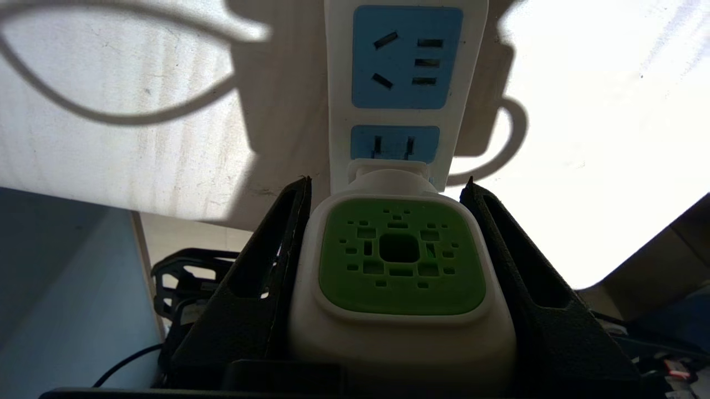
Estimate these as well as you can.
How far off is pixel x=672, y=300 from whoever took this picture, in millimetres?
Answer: 1019 millimetres
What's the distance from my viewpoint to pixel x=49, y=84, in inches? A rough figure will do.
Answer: 6 inches
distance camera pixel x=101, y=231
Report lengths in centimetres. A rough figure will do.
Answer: 108 centimetres
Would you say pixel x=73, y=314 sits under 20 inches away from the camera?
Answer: No
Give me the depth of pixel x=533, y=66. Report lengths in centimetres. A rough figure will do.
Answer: 15 centimetres
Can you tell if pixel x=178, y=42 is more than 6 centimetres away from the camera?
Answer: Yes
